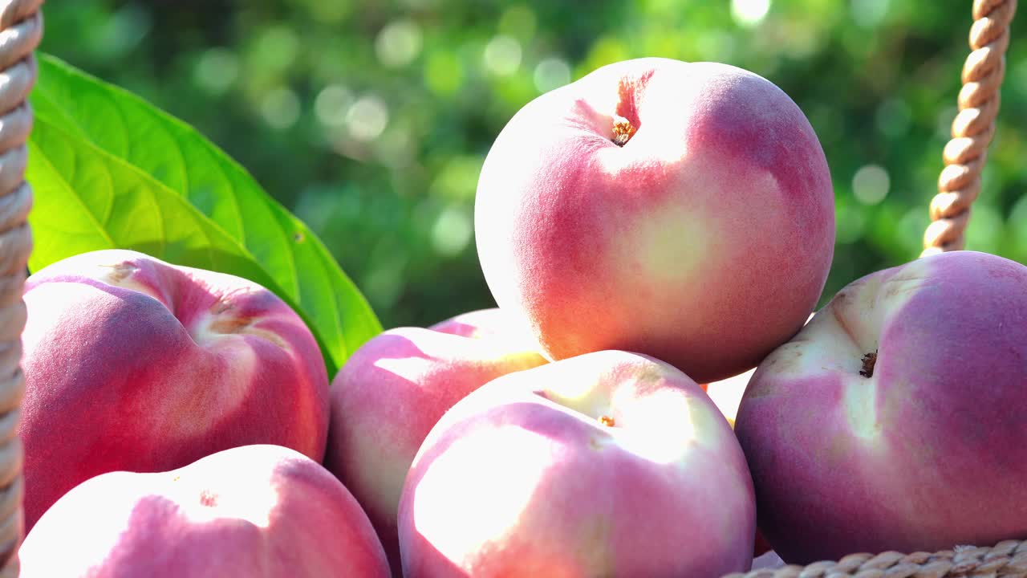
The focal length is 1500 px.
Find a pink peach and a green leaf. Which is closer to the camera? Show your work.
Pink peach: at (659, 216), depth ≈ 31.1 cm
Green leaf: at (172, 203), depth ≈ 36.7 cm
Compare the depths: 31.1 < 36.7
Closer to the camera: pink peach
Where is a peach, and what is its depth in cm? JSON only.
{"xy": [209, 523], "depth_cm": 26.9}
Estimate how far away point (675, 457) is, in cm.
28.5
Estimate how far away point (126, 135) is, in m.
0.391
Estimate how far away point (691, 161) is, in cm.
31.2
